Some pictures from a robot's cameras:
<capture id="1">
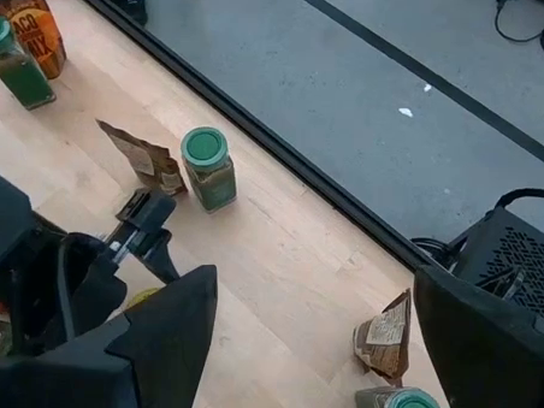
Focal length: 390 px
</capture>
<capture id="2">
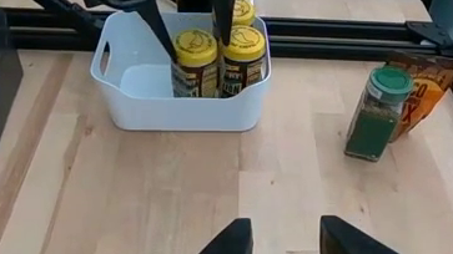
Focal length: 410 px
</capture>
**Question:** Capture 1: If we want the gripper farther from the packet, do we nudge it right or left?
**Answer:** right

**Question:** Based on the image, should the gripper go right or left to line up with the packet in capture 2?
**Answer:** right

